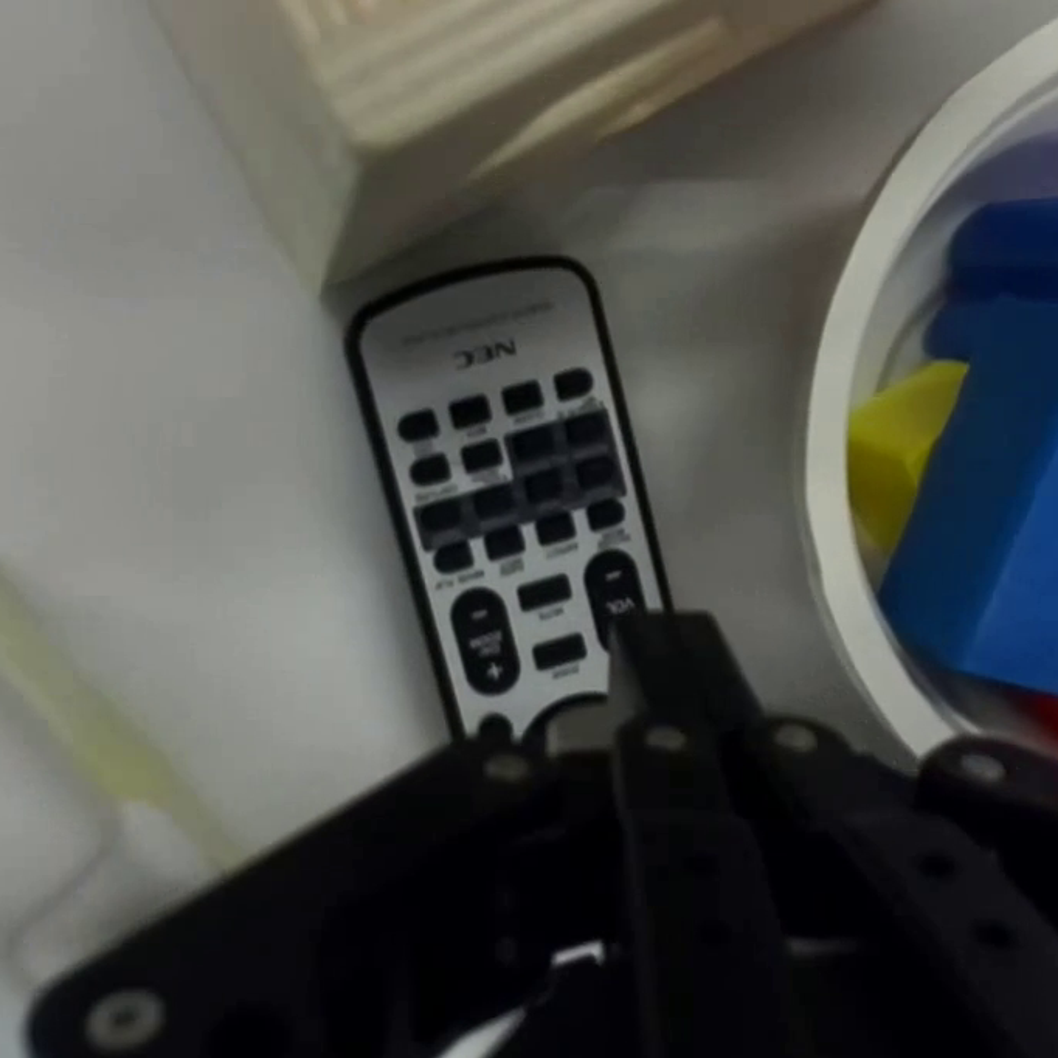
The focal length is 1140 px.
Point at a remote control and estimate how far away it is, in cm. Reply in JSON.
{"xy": [483, 366], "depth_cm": 22.9}
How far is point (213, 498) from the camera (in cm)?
24.0
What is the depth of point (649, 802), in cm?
10.9
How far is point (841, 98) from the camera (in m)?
0.245
